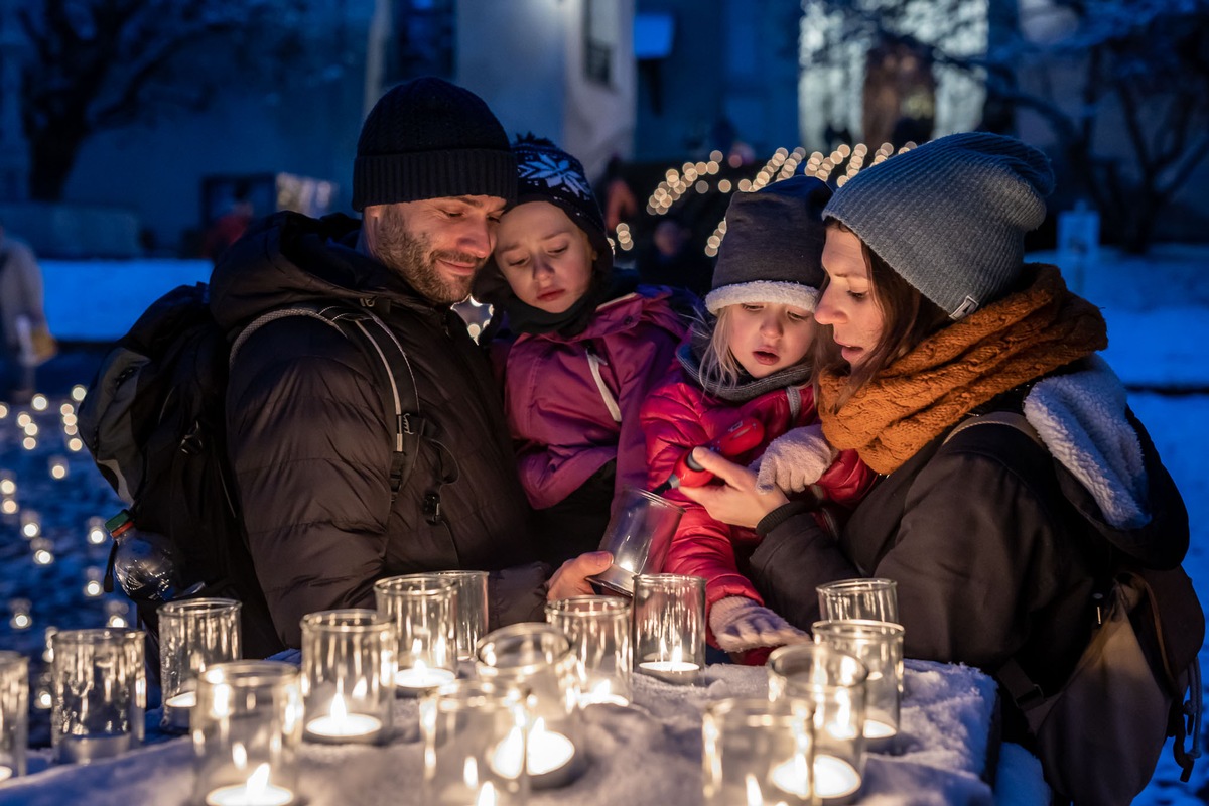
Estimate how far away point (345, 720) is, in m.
1.787
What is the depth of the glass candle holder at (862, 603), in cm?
214.8
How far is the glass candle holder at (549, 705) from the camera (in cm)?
169.3
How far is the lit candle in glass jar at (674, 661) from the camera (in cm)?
216.4
